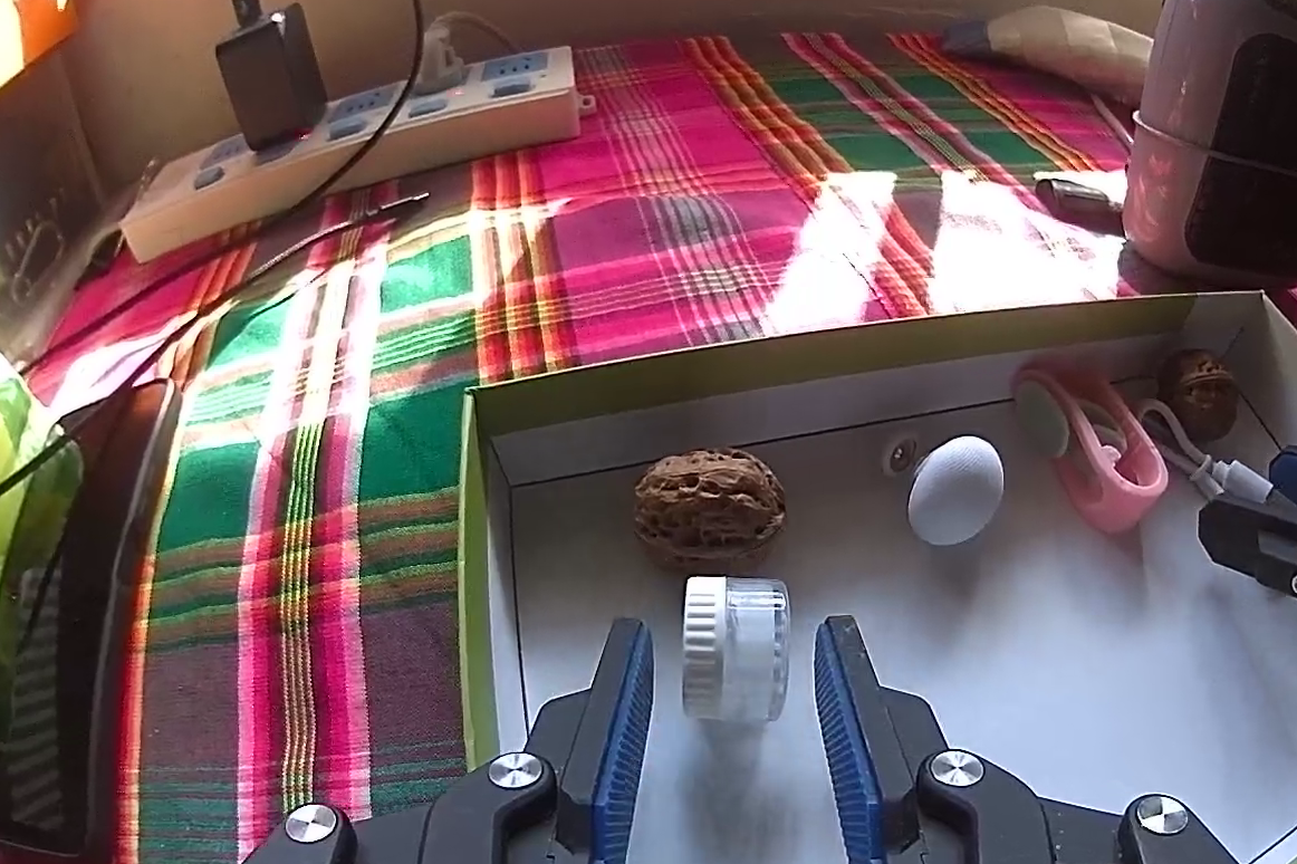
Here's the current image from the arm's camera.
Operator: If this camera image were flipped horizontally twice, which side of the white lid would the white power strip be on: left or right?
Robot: left
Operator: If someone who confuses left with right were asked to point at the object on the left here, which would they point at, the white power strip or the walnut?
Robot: the walnut
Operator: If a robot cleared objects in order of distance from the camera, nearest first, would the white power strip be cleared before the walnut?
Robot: no
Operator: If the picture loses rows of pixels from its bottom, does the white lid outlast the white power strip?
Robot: no
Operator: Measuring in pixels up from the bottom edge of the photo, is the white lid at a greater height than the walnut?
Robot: no
